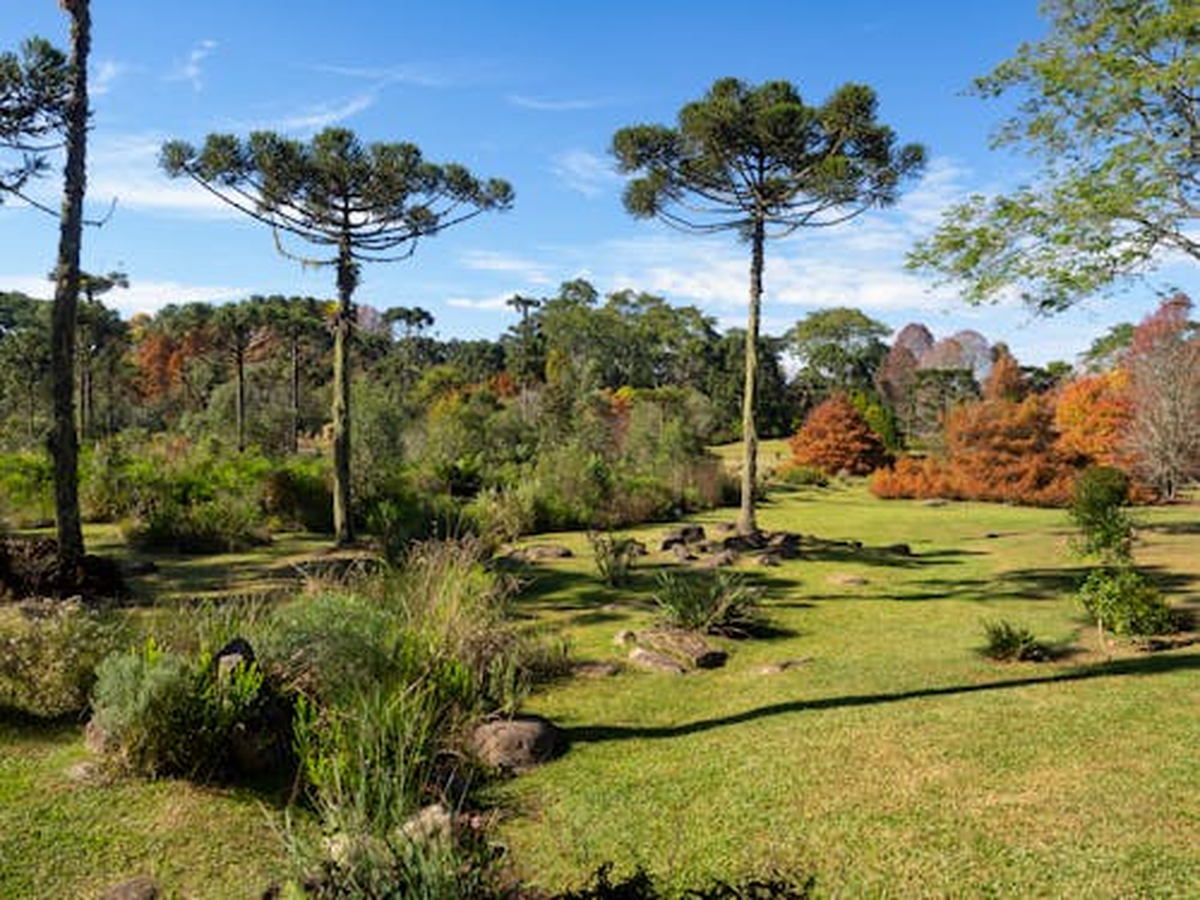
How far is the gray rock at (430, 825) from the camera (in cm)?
302.3
